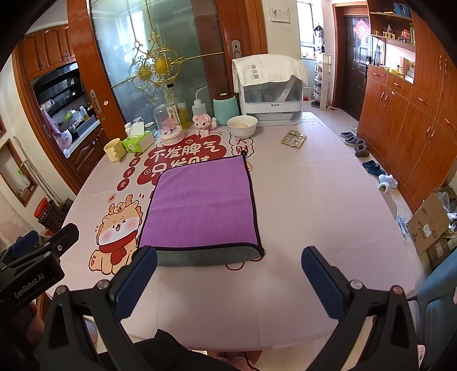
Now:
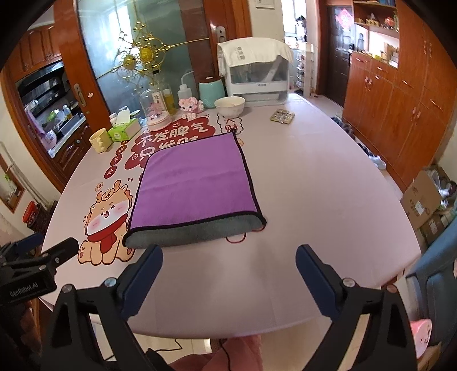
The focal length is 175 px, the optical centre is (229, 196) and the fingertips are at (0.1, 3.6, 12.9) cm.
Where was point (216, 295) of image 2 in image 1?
[212, 315]
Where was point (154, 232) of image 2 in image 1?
[161, 253]
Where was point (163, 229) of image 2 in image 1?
[169, 251]
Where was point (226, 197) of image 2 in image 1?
[228, 227]
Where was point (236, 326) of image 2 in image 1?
[227, 344]
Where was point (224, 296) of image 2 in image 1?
[219, 317]
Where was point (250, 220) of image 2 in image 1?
[249, 251]
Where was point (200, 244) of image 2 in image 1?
[201, 268]
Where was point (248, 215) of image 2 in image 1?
[247, 247]
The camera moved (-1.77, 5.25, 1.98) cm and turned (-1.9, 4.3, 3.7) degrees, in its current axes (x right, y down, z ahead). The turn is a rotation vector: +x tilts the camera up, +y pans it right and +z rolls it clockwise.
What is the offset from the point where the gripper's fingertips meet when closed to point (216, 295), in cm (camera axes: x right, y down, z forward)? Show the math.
In image 1: (212, 315)
Lens distortion: too large to triangulate
Depth ≈ 25.7 cm
Right of the camera ≈ -2.2 cm
Down from the camera ≈ 16.5 cm
Offset = (right, down, depth) − fingertips = (-2.2, 16.5, 25.7) − (0.1, 3.6, 12.9) = (-2.3, 12.9, 12.8) cm
Between the fingers? no
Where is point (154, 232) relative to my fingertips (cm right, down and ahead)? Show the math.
In image 1: (161, 253)
Lens distortion: too large to triangulate
Depth ≈ 32.4 cm
Right of the camera ≈ -15.1 cm
Down from the camera ≈ 7.3 cm
Offset = (right, down, depth) − fingertips = (-15.1, 7.3, 32.4) − (0.1, 3.6, 12.9) = (-15.2, 3.7, 19.5) cm
Between the fingers? no
